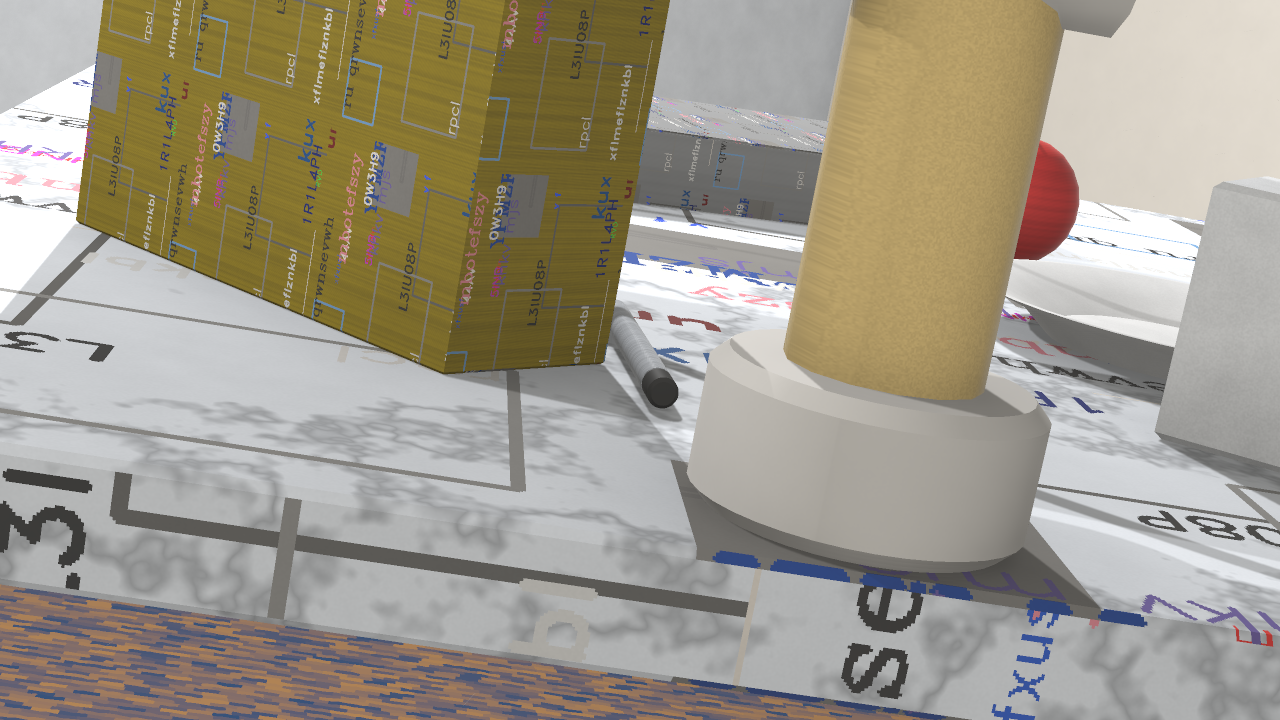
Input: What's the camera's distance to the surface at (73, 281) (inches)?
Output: ~22.7 inches
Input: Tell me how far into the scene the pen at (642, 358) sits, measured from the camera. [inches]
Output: ~22.7 inches
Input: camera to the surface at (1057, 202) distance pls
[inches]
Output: ~35.5 inches
